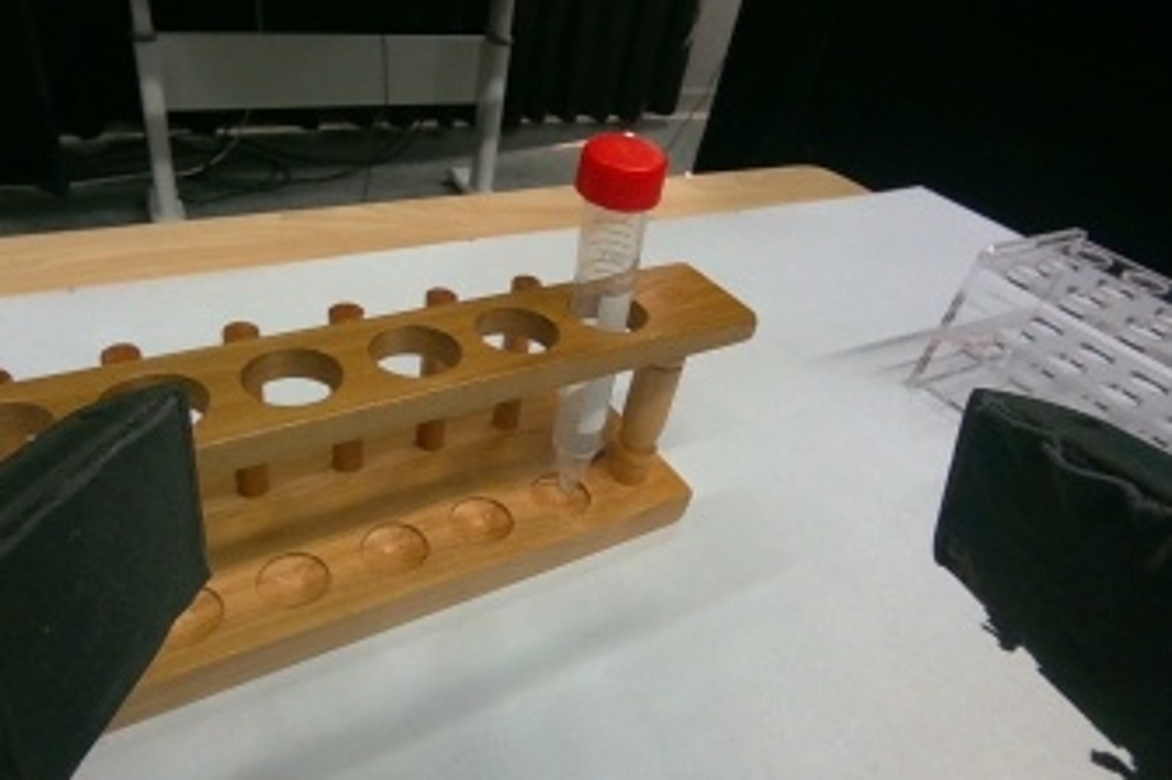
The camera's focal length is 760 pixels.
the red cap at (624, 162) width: 0.02 metres
